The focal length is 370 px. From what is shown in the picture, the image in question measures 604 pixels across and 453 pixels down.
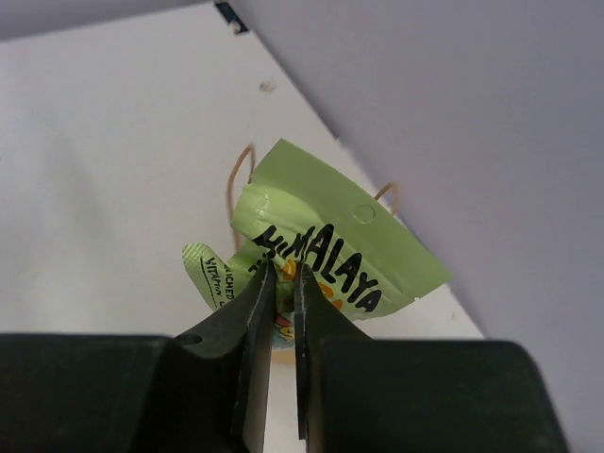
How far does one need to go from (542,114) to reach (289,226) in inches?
14.00

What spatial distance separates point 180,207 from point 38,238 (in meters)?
0.188

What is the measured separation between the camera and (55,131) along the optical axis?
57.1 cm

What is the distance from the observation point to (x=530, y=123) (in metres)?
0.371

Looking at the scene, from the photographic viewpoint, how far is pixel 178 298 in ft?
1.587

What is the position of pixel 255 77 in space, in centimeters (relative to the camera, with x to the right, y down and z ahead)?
(-8.9, -29.2, 69.7)

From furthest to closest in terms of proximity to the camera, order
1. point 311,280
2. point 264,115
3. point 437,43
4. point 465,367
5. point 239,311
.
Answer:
point 264,115 > point 437,43 > point 311,280 > point 239,311 > point 465,367

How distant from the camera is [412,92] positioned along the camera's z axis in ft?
1.590

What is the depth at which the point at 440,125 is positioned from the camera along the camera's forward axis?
47.1 cm

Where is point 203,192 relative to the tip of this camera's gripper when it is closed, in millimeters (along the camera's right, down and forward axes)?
(-145, -76, 414)

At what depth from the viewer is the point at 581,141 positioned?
13.32 inches

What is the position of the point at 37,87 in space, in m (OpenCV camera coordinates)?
(-0.438, -0.240, 0.604)

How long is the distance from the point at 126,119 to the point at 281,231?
58.8cm

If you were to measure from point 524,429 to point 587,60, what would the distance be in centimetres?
39.4

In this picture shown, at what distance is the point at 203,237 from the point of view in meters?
0.530

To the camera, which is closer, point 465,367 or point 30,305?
point 465,367

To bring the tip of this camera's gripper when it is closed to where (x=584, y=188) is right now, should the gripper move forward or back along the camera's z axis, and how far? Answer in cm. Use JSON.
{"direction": "forward", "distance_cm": 20.3}

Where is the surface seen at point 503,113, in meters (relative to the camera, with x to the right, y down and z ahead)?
(0.215, -0.127, 0.391)

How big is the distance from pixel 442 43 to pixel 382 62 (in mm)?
102

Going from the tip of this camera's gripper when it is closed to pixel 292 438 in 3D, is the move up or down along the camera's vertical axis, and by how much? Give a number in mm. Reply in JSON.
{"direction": "down", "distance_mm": 226}

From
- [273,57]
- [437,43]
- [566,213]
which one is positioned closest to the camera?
[566,213]

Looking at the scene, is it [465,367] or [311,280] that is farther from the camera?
[311,280]

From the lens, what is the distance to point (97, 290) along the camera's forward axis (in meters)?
0.472

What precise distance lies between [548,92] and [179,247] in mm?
466

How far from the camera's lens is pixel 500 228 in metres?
0.453

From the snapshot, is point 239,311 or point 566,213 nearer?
point 239,311

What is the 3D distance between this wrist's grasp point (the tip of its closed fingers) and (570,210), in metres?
0.359
